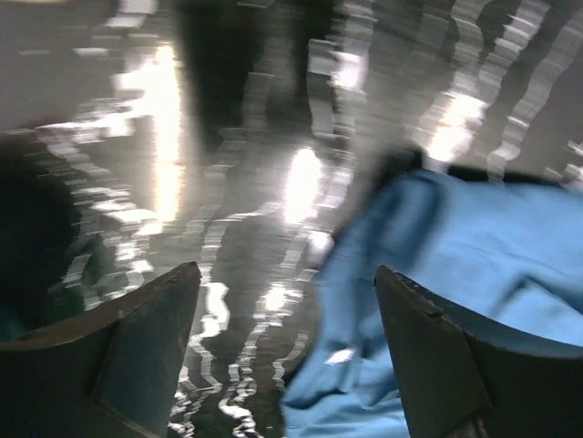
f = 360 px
How far to the side of the end effector does the blue cloth at column 496, row 248 lie? -> 0.126 metres to the right.
From the tips of the fingers, how far forward along the approach axis is the blue cloth at column 496, row 248? -> 0.046 metres.
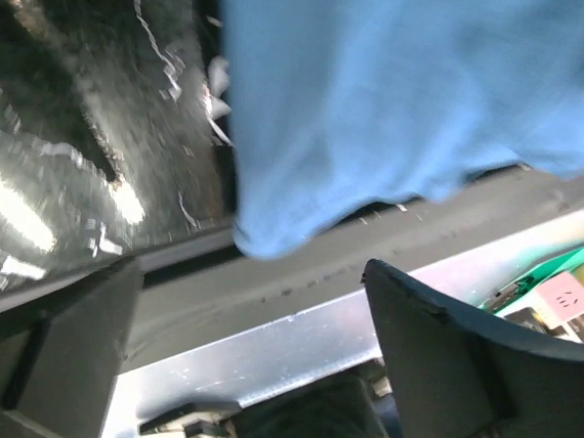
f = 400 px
How far to the side of the end effector does the blue cloth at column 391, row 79 lie? -> 0.044 metres to the right.
From the tips of the fingers, how far forward along the approach axis is the blue cloth? -> 0.030 metres.
